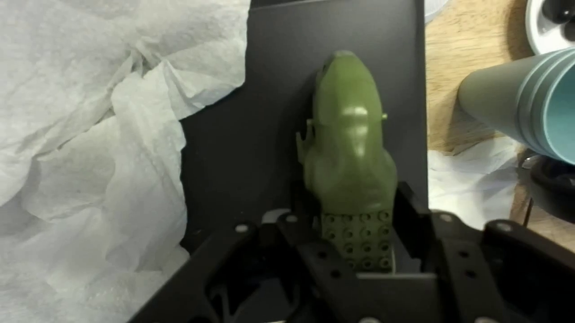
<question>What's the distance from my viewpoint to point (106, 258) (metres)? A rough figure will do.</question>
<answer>Looks like 0.16 metres.</answer>
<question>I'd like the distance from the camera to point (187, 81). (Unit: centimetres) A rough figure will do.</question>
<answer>17 centimetres or so.</answer>
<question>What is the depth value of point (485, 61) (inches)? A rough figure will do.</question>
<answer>About 15 inches from the camera.</answer>
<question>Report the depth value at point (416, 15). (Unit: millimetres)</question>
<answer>Estimated at 178 millimetres.</answer>
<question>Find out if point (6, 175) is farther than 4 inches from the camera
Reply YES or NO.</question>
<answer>YES</answer>
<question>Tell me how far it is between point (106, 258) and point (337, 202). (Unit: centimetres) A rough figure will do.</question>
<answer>approx 12 centimetres</answer>
